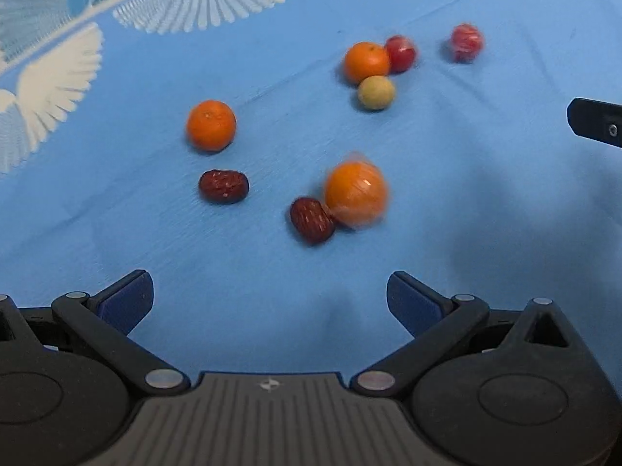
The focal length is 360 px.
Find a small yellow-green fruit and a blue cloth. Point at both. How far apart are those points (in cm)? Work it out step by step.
Small yellow-green fruit: at (375, 93), depth ≈ 24.7 cm
Blue cloth: at (501, 9), depth ≈ 29.5 cm
Offset across the image ≈ 21.2 cm
Depth offset = 29.5 - 24.7 = 4.8 cm
Total distance = √(offset across the image² + depth offset²) = √(21.2² + 4.8²) = 21.7 cm
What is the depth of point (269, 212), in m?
0.230
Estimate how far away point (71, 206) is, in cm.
26.3
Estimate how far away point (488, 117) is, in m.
0.233
